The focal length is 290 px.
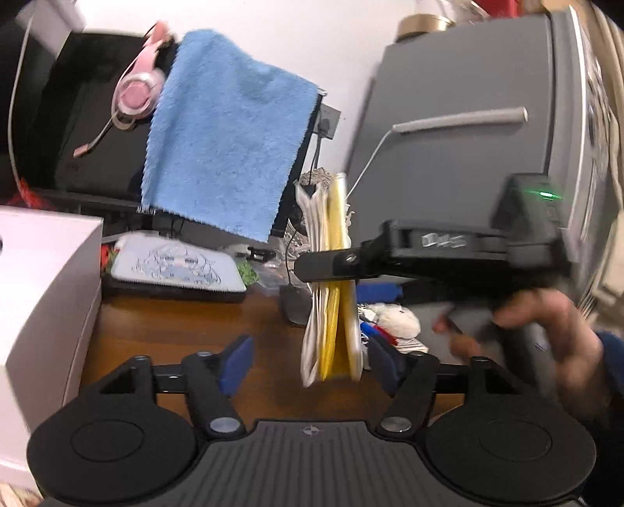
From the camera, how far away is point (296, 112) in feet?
1.822

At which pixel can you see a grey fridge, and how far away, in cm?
[468,156], 40.9 cm

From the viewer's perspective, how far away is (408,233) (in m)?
0.115

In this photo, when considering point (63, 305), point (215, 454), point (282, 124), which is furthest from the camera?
point (282, 124)

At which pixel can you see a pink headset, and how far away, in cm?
[136,94], 35.7 cm

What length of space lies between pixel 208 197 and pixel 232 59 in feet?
0.933

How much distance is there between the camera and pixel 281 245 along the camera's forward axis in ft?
2.260

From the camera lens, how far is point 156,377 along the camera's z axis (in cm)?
8.3

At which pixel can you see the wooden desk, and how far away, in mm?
(174, 332), 331 mm

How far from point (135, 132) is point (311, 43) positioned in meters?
0.513

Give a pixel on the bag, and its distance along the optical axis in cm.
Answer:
(333,312), 15.9 cm

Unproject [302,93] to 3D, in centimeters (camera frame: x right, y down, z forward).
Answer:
(-2.1, -39.1, 54.5)

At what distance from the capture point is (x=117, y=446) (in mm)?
44

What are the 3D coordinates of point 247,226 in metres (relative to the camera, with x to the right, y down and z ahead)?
(-0.135, -0.098, 0.595)

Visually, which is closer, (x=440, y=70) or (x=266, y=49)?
(x=440, y=70)

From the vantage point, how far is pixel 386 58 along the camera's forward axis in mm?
601

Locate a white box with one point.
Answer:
(39, 293)

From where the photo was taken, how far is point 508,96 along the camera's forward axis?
0.328m

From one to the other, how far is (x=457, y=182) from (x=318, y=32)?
57.7cm

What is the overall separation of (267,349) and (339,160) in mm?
603

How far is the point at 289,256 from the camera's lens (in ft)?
2.242

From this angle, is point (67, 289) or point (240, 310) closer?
point (67, 289)

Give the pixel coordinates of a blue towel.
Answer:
(226, 148)
